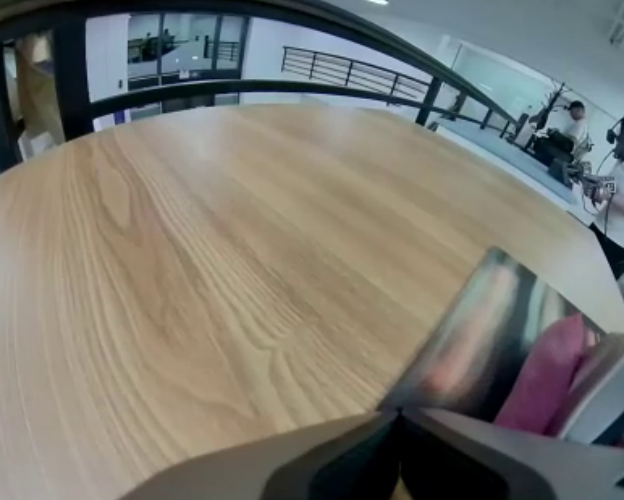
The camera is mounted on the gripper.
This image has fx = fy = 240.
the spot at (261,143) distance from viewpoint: 32.9 cm
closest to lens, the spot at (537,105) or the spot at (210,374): The spot at (210,374)
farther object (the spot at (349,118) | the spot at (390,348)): The spot at (349,118)
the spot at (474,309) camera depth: 14.6 cm
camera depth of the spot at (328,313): 13.9 cm
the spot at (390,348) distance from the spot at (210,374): 9.3 cm
